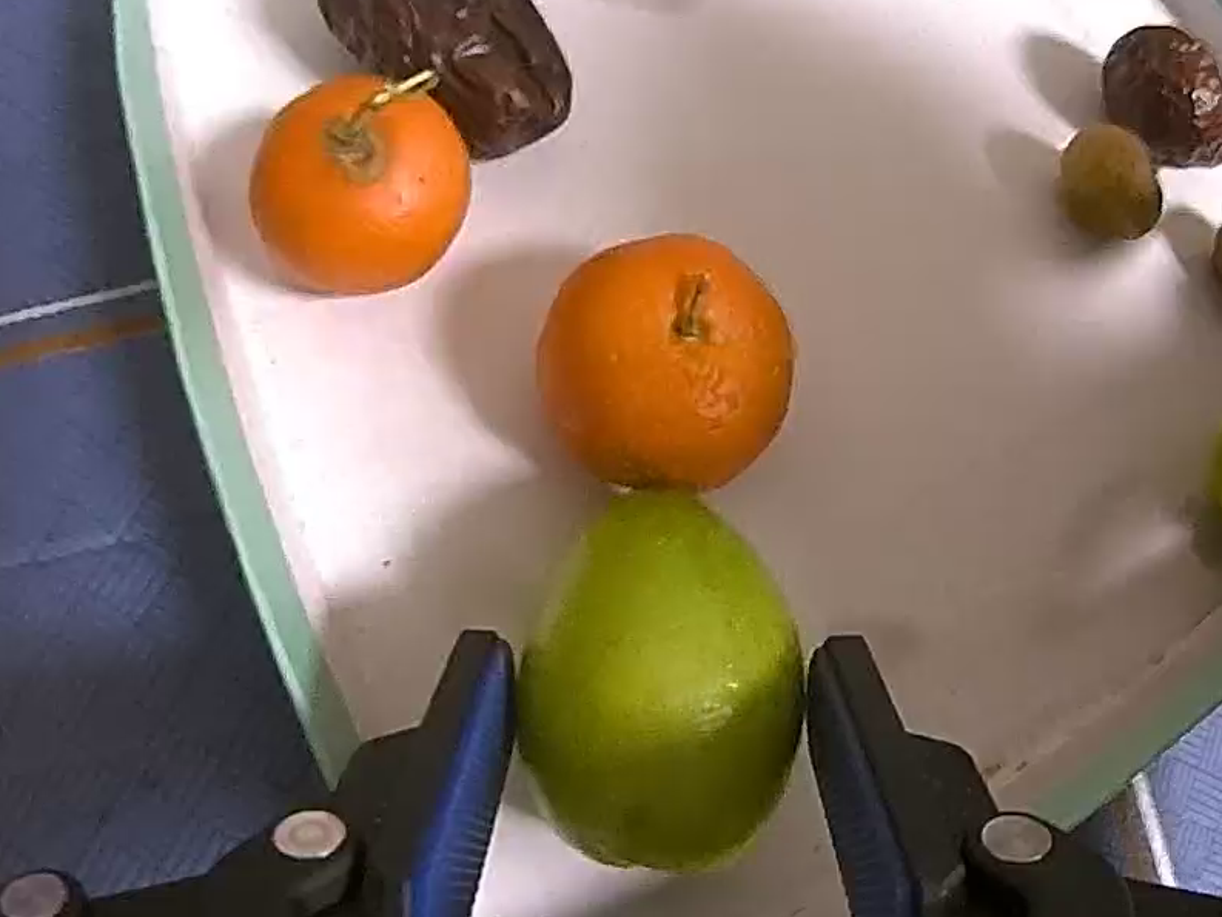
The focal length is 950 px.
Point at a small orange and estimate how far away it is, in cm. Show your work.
Location: (663, 342)
Edges: (537, 362), (792, 362)
Apparent span = 792 - 537 = 255 px
Actual span ~ 3.8 cm
Distance from the camera = focal length * actual span / apparent span = 950 * 3.8 / 255 = 14.2 cm
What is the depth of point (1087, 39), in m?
0.233
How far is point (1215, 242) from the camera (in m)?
0.207
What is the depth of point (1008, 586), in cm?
16.5
